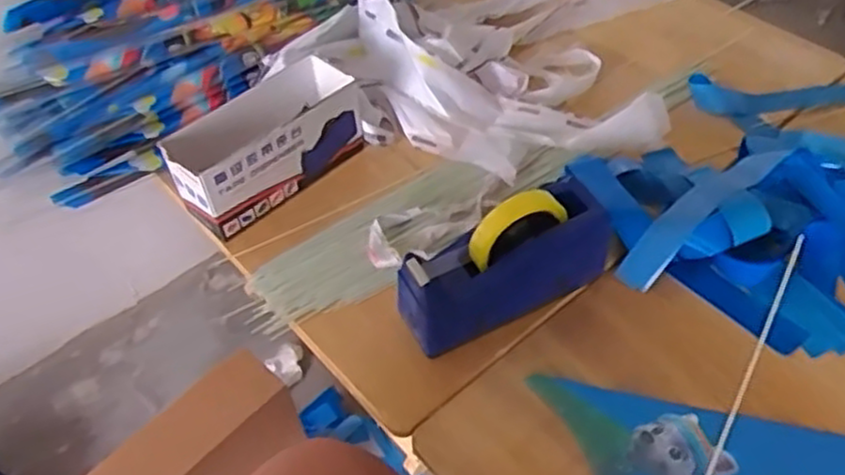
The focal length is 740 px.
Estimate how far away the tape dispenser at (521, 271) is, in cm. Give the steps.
Edges: (402, 317), (607, 213)
Actual span: about 22.2 cm
Span in the image = sqrt((607 - 402)^2 + (317 - 213)^2) = 230 px
Distance from the camera = focal length * actual span / span in the image = 740 * 22.2 / 230 = 71.4 cm
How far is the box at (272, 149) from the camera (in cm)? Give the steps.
Edges: (181, 197), (360, 91)
Actual span: about 23.7 cm
Span in the image = sqrt((360 - 181)^2 + (197 - 91)^2) = 208 px
Distance from the camera = focal length * actual span / span in the image = 740 * 23.7 / 208 = 84.3 cm
